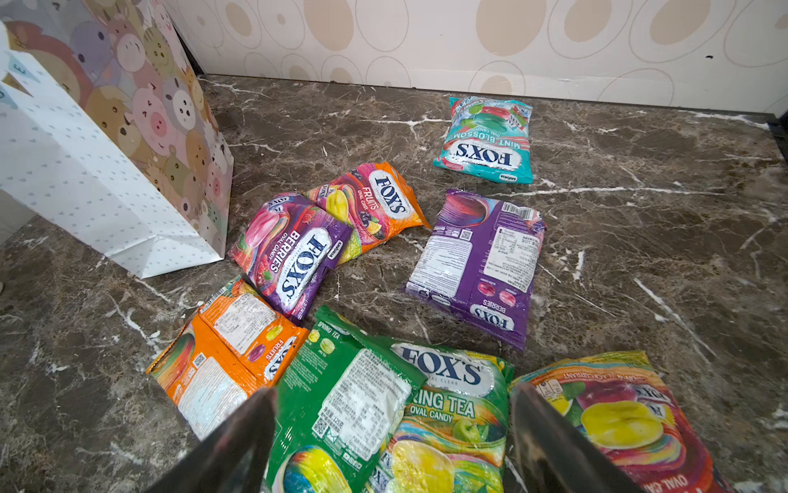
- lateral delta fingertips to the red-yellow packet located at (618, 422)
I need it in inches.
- 6.7in right.
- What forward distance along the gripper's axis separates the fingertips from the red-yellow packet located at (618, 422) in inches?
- 2.6in.
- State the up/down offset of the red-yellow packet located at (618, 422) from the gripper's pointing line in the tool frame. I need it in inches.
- 4.7in down.
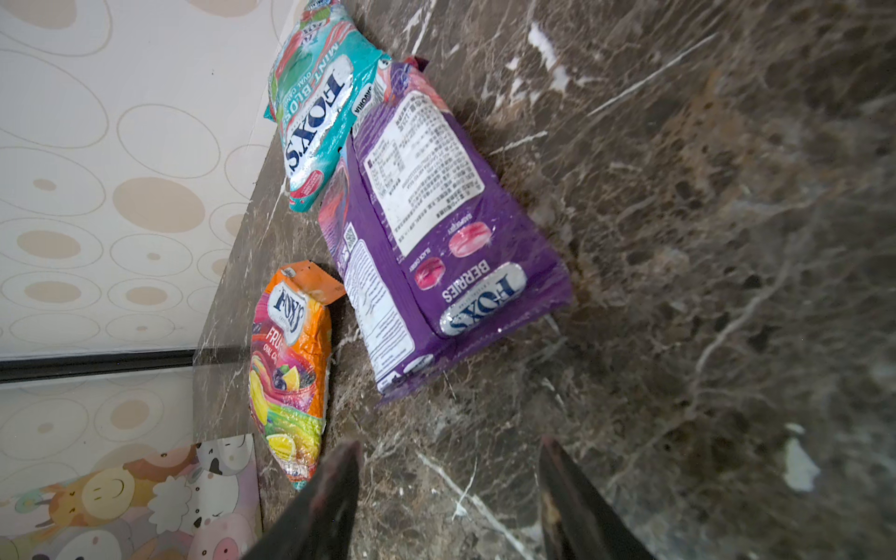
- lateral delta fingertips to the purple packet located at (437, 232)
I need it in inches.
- 0.1in left.
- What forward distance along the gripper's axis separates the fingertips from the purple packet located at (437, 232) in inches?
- 2.6in.
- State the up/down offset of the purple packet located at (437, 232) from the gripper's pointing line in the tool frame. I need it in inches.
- 1.7in up.
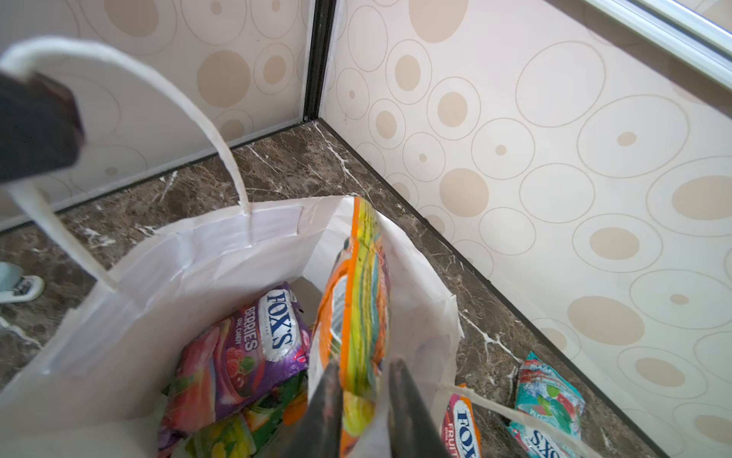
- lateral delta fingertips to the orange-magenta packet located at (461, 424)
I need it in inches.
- 5.6in right.
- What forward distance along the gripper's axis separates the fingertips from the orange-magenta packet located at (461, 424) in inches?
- 5.9in.
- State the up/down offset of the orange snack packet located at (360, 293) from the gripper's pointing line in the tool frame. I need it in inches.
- 0.3in up.
